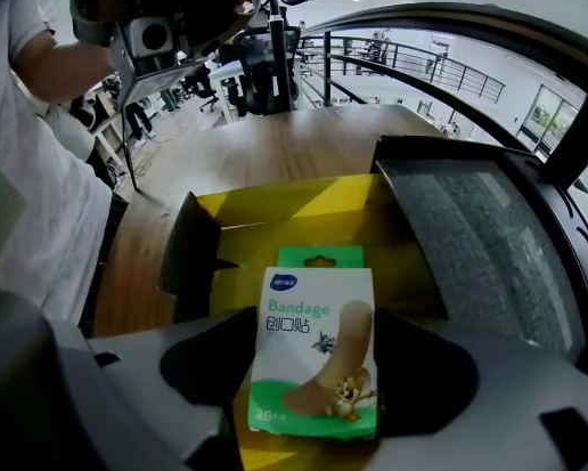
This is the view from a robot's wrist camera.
Not the pixel distance, the real one: how far is point (221,229) from point (204,191)? Answer in millimetres.
Answer: Somewhere around 84 mm.
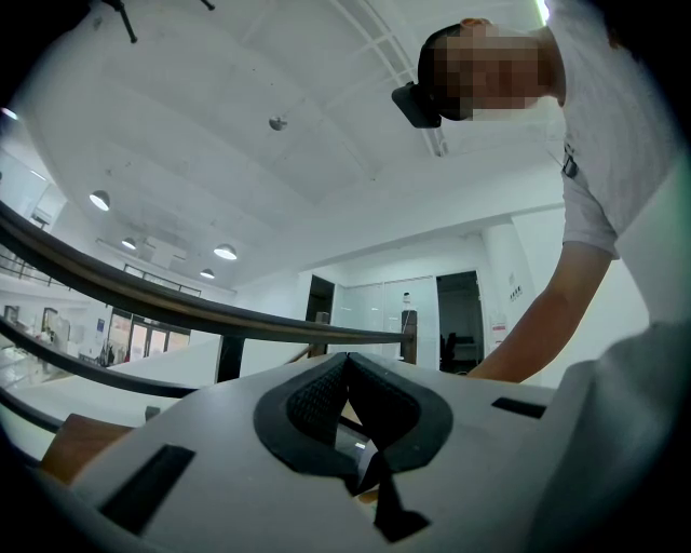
Not the pixel distance, the real one: how far is point (412,290) from point (497,261)? Answer in millimetres.
Answer: Somewhere around 2089 mm.
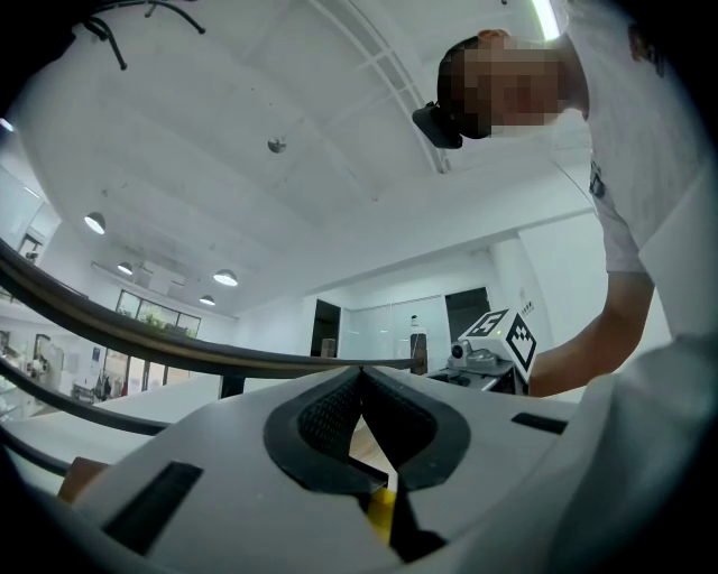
Not the pixel distance, the real one: how far is point (343,229) from point (374,233)? Answer in millimetres.
Answer: Somewhere around 826 mm.
